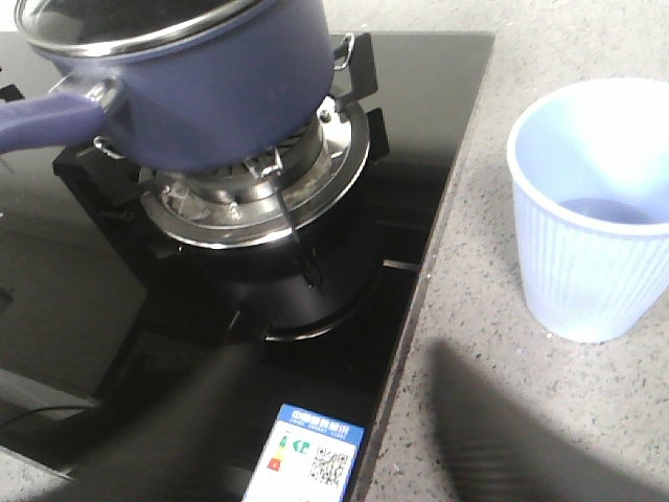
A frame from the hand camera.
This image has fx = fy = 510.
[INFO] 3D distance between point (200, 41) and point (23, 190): 28.7 centimeters.
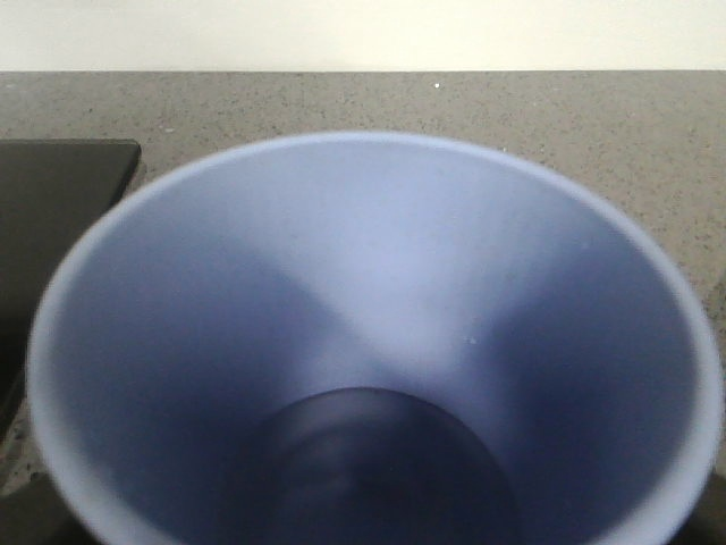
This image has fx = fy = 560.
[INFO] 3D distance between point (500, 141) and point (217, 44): 19.2 centimeters.
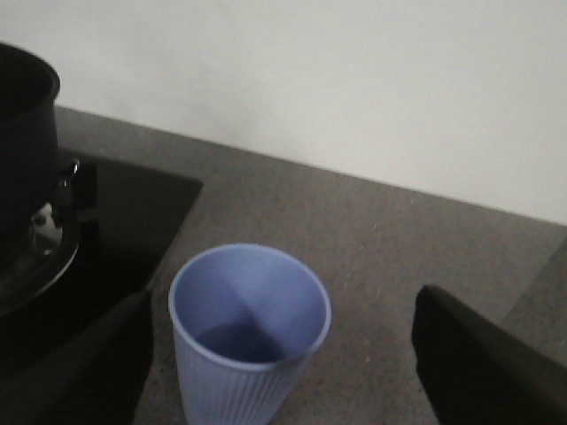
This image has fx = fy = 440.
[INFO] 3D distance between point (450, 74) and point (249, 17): 22.5 centimeters.
